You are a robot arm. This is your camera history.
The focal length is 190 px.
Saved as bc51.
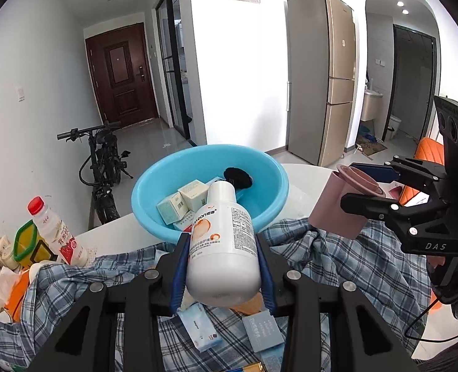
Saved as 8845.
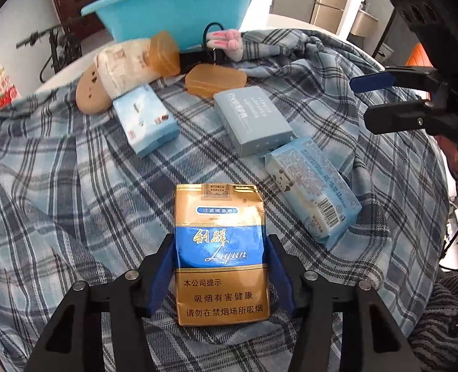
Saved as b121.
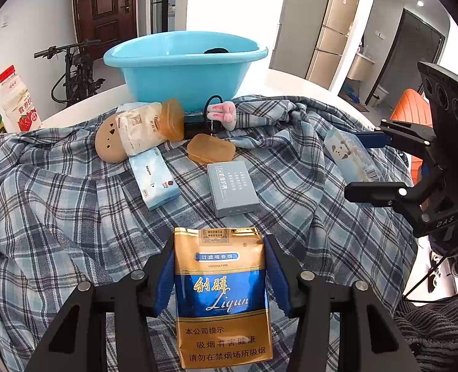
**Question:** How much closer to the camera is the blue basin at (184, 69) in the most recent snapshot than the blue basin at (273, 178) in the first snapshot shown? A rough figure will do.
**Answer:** 17 centimeters

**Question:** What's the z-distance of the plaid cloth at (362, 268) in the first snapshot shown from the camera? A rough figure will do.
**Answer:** approx. 28 centimeters

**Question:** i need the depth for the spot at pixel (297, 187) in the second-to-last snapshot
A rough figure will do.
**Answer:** approx. 12 centimeters

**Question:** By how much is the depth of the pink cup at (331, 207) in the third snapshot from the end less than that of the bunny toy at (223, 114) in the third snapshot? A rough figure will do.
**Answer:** 11 centimeters

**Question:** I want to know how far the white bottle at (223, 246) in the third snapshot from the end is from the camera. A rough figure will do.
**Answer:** approx. 9 centimeters

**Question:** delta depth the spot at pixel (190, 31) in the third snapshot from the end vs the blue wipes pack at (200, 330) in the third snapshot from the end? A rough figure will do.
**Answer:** approx. 86 centimeters

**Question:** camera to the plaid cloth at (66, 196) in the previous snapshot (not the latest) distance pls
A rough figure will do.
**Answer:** approx. 12 centimeters

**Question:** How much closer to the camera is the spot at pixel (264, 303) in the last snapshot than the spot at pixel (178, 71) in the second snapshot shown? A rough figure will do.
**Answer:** 9 centimeters

